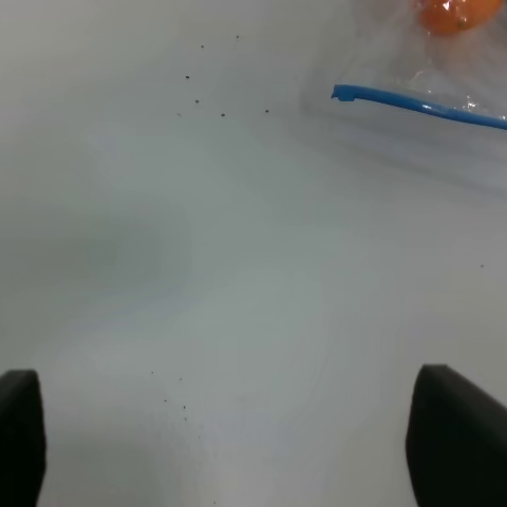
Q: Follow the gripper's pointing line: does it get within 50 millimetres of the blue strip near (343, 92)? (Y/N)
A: N
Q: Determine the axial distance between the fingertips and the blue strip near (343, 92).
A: 41.6 centimetres ahead.
